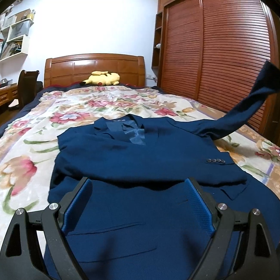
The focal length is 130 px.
From the camera, how far is the yellow plush toy near <102, 78> in mm? Number only. 1428
Which is further off, the slatted wooden wardrobe near <216, 54> or the wooden headboard near <94, 66>? wooden headboard
Would you say the spot at <234, 206> or the dark blue suit jacket near <141, 164> is farther from the camera? dark blue suit jacket near <141, 164>
From the camera's point of view, is the spot at <24, 129> or the floral bedspread near <33, 155> farther away? spot at <24, 129>
how far away is the spot at <68, 169> from the camera in this shot
(in mm) Number only. 224
In this picture, how far from the camera is the spot at <108, 59> in mm? Number only. 1537
What's the z-distance of the spot at <109, 89> from the camera in mm? Number only. 1382
Is the separation between the spot at <152, 151> and the camera under 600 mm? Reply YES or NO. YES.
